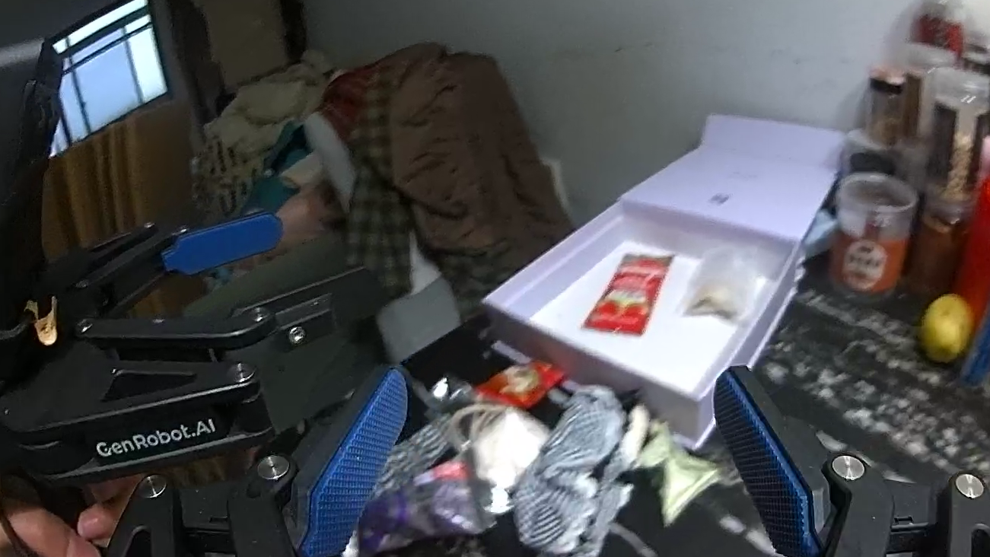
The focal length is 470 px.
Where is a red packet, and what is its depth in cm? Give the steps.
Pixel: (631, 296)
Endpoints: (608, 284), (655, 302)
Span in the image = √((655 - 608)² + (302 - 284)²) = 50 px
Real span ≈ 5.3 cm
Distance from the camera = focal length · real span / span in the image = 470 · 5.3 / 50 = 49.8 cm
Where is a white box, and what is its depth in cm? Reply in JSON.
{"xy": [753, 186], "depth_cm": 53.6}
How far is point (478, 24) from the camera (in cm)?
108.9
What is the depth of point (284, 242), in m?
1.011
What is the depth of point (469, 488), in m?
0.269
